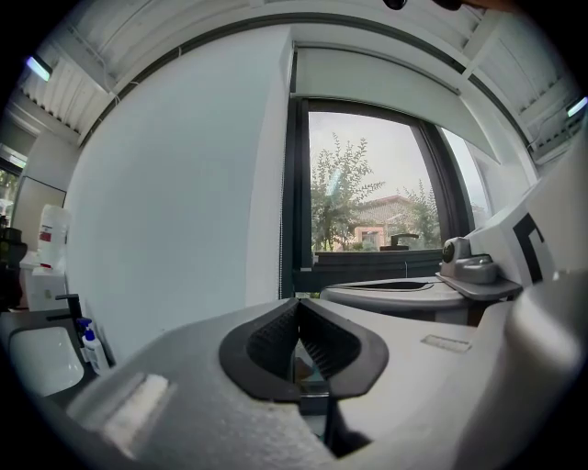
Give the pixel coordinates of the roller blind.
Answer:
[368,78]

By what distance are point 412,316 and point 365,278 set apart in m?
0.376

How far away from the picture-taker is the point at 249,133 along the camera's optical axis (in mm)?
176

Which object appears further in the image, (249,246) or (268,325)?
(249,246)

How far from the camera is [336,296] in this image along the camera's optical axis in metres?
0.093

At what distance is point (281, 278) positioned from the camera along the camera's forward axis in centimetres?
35.0

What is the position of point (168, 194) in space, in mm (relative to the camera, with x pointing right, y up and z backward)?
(-197, 61, -167)

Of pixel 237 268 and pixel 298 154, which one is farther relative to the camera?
pixel 298 154

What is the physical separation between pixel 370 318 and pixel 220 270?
155 mm

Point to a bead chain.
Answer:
[281, 253]

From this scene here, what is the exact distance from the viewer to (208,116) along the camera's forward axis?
191mm

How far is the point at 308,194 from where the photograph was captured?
42.7 cm

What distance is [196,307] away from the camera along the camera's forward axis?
0.468 feet

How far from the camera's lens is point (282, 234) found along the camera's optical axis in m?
0.367

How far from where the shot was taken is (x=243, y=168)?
167mm

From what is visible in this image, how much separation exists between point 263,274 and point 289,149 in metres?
0.394

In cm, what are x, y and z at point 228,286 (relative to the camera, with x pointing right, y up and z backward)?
(-7.7, -6.2, -14.6)

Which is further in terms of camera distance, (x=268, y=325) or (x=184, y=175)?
(x=184, y=175)

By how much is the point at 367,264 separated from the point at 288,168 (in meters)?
0.382
